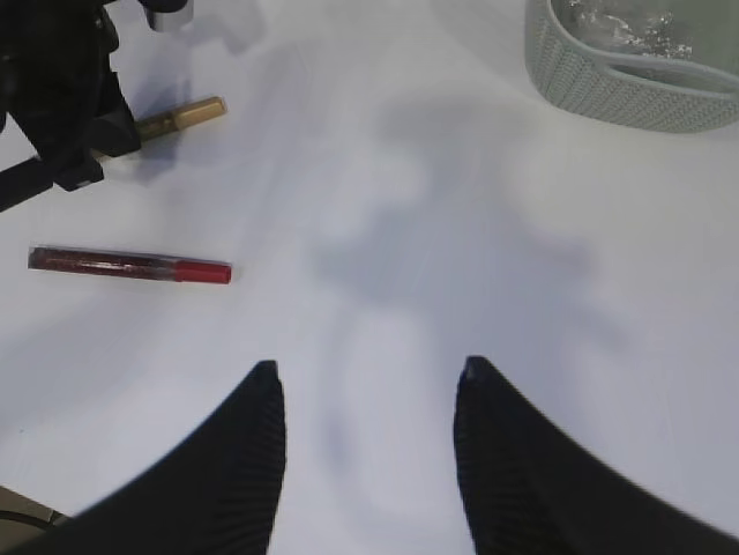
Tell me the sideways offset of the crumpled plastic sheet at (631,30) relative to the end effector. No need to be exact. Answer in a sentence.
To be in line with the crumpled plastic sheet at (631,30), the fingertips should slide 17 centimetres to the right.

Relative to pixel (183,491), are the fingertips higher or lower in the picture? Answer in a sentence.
In the picture, the fingertips appear higher than pixel (183,491).

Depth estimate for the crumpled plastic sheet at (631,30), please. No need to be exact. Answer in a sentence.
Relative to the camera, the crumpled plastic sheet at (631,30) sits at a depth of 36 centimetres.

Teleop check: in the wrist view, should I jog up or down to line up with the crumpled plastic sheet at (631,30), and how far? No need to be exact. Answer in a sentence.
Seen from the wrist camera, the crumpled plastic sheet at (631,30) sits off the gripper axis vertically, at 5 centimetres up.

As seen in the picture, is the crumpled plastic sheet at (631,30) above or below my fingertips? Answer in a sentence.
The crumpled plastic sheet at (631,30) appears above the fingertips in the picture.

